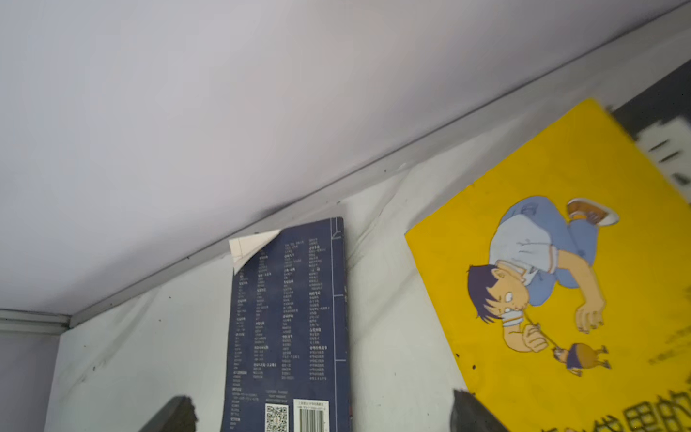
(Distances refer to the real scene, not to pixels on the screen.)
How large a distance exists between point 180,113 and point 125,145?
0.062m

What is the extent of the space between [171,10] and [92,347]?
1.735 ft

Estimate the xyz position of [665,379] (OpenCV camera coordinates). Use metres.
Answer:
(0.150, 0.073, 0.167)

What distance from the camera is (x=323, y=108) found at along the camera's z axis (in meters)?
0.280

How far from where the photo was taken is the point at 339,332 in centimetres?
27.2

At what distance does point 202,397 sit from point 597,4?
18.95 inches

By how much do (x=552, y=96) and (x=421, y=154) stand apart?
4.20 inches

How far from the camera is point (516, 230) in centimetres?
22.0

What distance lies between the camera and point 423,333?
0.848ft

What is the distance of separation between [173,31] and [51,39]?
7.1 centimetres

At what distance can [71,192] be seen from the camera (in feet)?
0.987

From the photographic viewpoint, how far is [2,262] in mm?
387

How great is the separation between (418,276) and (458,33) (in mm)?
173

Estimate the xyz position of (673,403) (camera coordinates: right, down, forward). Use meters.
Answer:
(0.151, 0.082, 0.164)

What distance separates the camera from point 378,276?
291 mm

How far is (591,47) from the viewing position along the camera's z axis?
285 millimetres

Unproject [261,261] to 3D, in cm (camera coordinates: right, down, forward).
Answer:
(-8.7, 4.4, 32.8)

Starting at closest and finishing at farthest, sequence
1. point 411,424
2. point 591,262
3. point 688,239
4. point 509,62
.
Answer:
1. point 688,239
2. point 591,262
3. point 411,424
4. point 509,62

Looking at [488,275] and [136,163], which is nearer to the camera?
[488,275]

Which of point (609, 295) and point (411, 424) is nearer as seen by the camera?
point (609, 295)

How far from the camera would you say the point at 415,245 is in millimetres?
270

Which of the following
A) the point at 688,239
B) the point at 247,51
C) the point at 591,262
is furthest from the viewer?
the point at 247,51

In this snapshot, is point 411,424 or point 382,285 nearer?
point 411,424
